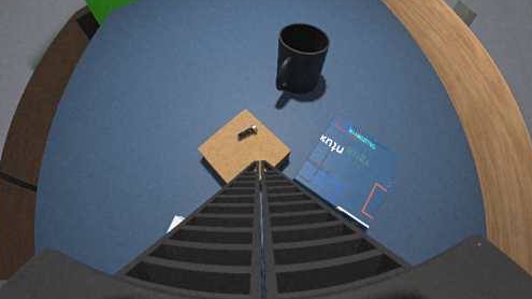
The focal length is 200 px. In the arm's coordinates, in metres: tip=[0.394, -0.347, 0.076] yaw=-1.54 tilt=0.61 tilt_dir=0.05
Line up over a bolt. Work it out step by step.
Bolt: pixel (247, 131)
Where the gripper would land if lowered vertically: (262, 192)
Error right in the image: about -0.017 m
Error up in the image: about 0.084 m
Image right, in the arm's axes = (cos(yaw), sin(yaw)) = (cos(-1.54), sin(-1.54)) = (0.031, -1.000)
Image up, in the arm's axes = (-sin(yaw), cos(yaw)) = (1.000, 0.031)
Move = error right * image right + error up * image up = -0.017 * (0.031, -1.000) + 0.084 * (1.000, 0.031) = (0.083, 0.020) m
New position = tip + move = (0.394, -0.347) + (0.083, 0.020) = (0.477, -0.327) m
Distance to move = sqrt(0.083^2 + 0.020^2) = 0.085 m
Lined up before moving (within 0.02 m)? 0.085 >= 0.02, so no
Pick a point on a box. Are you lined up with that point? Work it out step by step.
Box: pixel (243, 148)
Where the gripper would land if lowered vertically: (262, 192)
Error right in the image: about -0.025 m
Error up in the image: about 0.060 m
Image right, in the arm's axes = (cos(yaw), sin(yaw)) = (cos(-1.54), sin(-1.54)) = (0.031, -1.000)
Image up, in the arm's axes = (-sin(yaw), cos(yaw)) = (1.000, 0.031)
Move = error right * image right + error up * image up = -0.025 * (0.031, -1.000) + 0.060 * (1.000, 0.031) = (0.059, 0.027) m
New position = tip + move = (0.394, -0.347) + (0.059, 0.027) = (0.453, -0.320) m
Distance to move = sqrt(0.059^2 + 0.027^2) = 0.065 m
Lined up (within 0.02 m)? 0.065 >= 0.02, so no
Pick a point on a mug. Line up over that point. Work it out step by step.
Mug: pixel (301, 62)
Where the gripper would land if lowered vertically: (262, 192)
Error right in the image: about 0.070 m
Error up in the image: about 0.179 m
Image right, in the arm's axes = (cos(yaw), sin(yaw)) = (cos(-1.54), sin(-1.54)) = (0.031, -1.000)
Image up, in the arm's axes = (-sin(yaw), cos(yaw)) = (1.000, 0.031)
Move = error right * image right + error up * image up = 0.070 * (0.031, -1.000) + 0.179 * (1.000, 0.031) = (0.181, -0.064) m
New position = tip + move = (0.394, -0.347) + (0.181, -0.064) = (0.575, -0.411) m
Distance to move = sqrt(0.181^2 + (-0.064)^2) = 0.192 m
Lined up before moving (within 0.02 m)? 0.192 >= 0.02, so no
